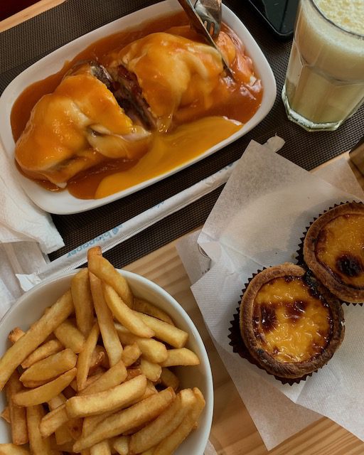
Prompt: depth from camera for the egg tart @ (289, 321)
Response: 48.5 cm.

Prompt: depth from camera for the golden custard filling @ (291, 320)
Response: 48.6 cm.

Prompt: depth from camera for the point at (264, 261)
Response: 52.2 cm.

